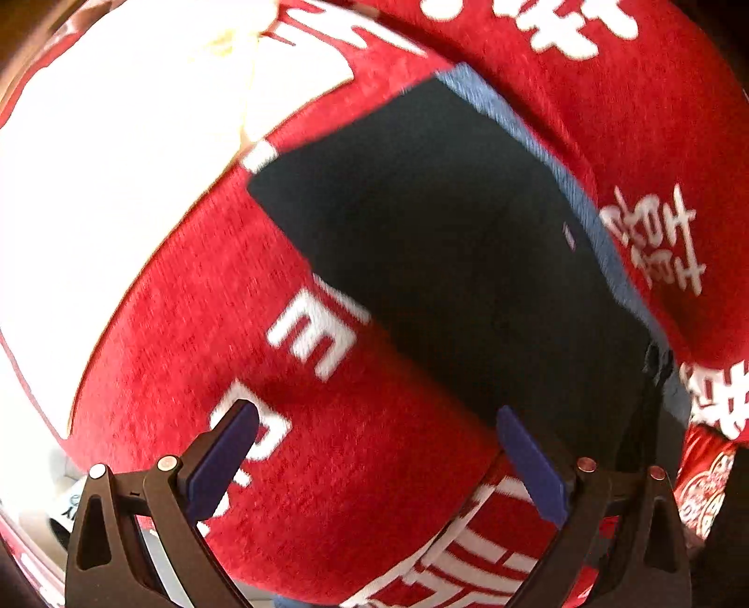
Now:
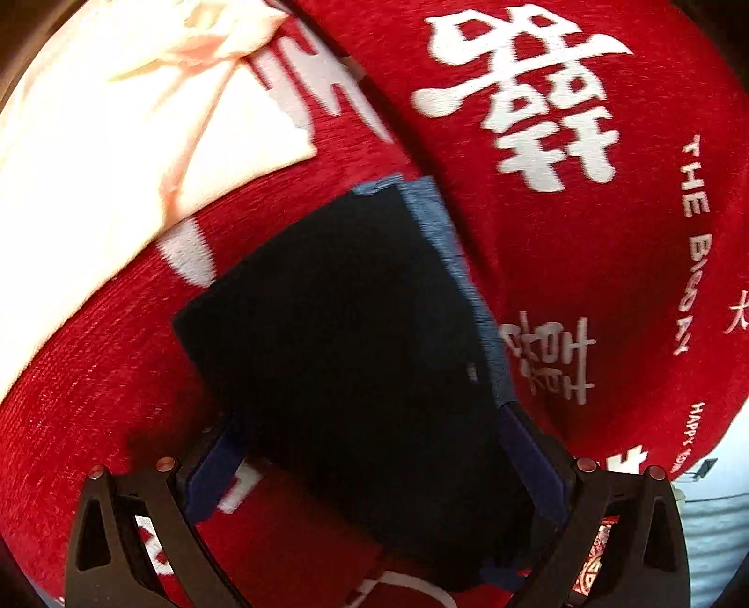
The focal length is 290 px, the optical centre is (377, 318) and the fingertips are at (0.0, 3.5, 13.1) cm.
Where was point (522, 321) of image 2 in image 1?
[619, 200]
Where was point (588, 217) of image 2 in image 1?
[633, 76]
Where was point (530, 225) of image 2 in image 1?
[584, 95]
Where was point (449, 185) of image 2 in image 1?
[495, 73]
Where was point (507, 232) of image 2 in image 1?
[567, 107]
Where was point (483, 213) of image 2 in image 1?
[535, 90]
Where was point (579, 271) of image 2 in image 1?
[652, 136]
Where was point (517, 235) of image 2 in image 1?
[577, 108]
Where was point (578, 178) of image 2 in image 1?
[608, 39]
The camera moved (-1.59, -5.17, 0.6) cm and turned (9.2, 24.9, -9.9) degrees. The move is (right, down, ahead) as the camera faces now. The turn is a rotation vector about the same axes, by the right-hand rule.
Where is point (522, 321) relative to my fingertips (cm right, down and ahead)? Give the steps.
In image 1: (619, 200)
Lens distortion: too large to triangulate
Estimated depth ≈ 32.2 cm
Right of the camera ≈ 17.7 cm
Down from the camera ≈ 0.3 cm
Offset = (right, down, depth) - fingertips = (17.7, 0.3, 32.2) - (0.0, 3.5, 13.1) = (17.7, -3.2, 19.1) cm
Is that point where the fingertips would close? no
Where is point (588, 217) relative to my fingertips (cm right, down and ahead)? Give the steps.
In image 1: (633, 76)
Lens distortion: too large to triangulate
Estimated depth ≈ 21.2 cm
Right of the camera ≈ 20.4 cm
Down from the camera ≈ -9.8 cm
Offset = (right, down, depth) - fingertips = (20.4, -9.8, 21.2) - (0.0, 3.5, 13.1) = (20.4, -13.3, 8.1) cm
Is that point where the fingertips would close? no
